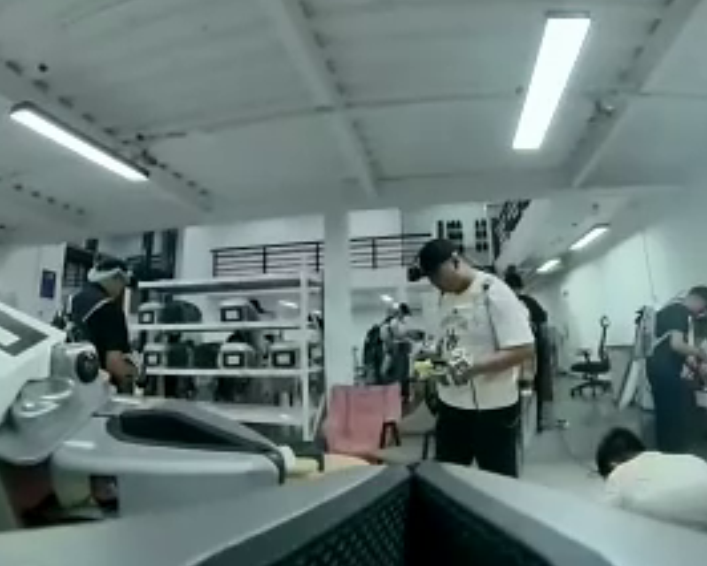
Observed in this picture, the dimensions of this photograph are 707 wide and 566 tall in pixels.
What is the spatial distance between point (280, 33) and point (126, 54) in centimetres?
108.7

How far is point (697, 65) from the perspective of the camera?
1857 mm

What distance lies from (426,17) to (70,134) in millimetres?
2316

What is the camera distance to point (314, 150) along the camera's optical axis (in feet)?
11.452

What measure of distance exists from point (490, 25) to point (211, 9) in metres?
1.514

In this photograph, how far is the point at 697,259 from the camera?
311.4 cm

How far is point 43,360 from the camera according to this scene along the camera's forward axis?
20.7 centimetres

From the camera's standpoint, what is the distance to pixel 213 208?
4.612 m

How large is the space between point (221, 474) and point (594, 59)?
2.874 m

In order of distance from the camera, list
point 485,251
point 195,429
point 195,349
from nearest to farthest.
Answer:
point 195,429 → point 195,349 → point 485,251

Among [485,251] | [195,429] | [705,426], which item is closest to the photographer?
[195,429]

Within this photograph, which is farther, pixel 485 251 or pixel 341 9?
pixel 485 251

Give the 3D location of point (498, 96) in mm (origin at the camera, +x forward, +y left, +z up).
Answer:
(2448, -966, 1279)

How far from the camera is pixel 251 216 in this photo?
448.5 centimetres

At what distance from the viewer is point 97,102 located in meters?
2.578

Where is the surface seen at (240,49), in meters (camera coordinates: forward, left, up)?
(2.155, 0.701, 1.368)

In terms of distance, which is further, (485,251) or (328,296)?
(485,251)

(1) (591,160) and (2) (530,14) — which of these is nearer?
(2) (530,14)

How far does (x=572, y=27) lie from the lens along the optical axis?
1.330 meters

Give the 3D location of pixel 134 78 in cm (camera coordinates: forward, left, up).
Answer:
(235.6, 148.4, 132.2)

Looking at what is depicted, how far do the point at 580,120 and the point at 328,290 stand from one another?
285.3cm

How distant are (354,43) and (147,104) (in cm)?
162.2

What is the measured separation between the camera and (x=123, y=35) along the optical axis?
77.07 inches
